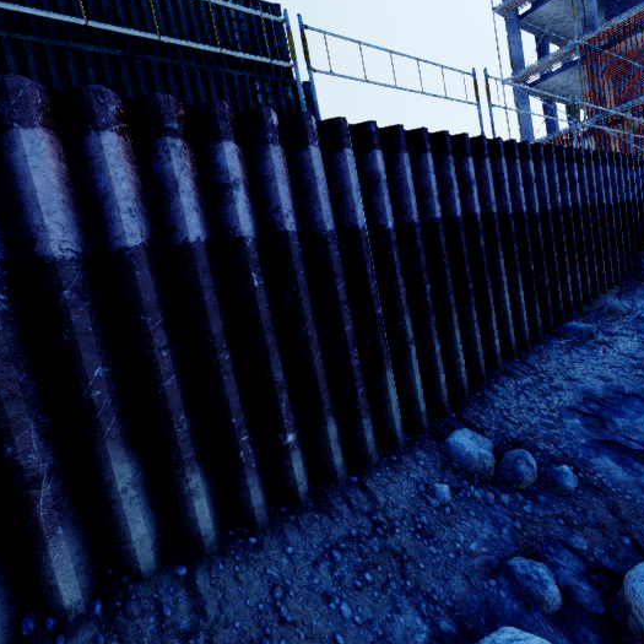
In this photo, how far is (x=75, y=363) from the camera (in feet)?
9.59

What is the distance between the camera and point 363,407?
14.8 feet

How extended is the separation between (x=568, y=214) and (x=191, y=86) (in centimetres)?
784

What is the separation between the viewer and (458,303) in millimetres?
5907

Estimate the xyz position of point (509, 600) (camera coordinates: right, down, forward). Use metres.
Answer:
(1.72, 2.55, 3.52)

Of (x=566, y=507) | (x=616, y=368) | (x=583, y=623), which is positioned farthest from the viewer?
(x=616, y=368)

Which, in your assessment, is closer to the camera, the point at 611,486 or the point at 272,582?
the point at 272,582

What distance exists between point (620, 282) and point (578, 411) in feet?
20.2

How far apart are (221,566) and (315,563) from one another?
84cm

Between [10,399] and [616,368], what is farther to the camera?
[616,368]

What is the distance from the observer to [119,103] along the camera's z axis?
3.24 metres

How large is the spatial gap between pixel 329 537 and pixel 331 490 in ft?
1.73

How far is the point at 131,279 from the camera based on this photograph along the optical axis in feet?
10.4

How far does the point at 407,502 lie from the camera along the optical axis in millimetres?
4219

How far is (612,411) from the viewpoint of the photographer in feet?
18.2

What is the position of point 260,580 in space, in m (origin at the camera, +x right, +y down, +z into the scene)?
(-0.52, 2.22, 3.32)

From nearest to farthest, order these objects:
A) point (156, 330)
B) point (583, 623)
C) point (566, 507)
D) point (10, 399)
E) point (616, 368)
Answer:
point (10, 399) < point (156, 330) < point (583, 623) < point (566, 507) < point (616, 368)

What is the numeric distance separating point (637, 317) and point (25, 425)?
31.6ft

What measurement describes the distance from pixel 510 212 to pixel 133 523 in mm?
6849

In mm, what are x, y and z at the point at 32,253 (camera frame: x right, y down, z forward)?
(-2070, -489, 2853)

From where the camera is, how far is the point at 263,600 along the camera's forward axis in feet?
10.5

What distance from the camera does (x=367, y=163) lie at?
15.9 feet

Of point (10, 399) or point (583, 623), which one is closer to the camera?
point (10, 399)
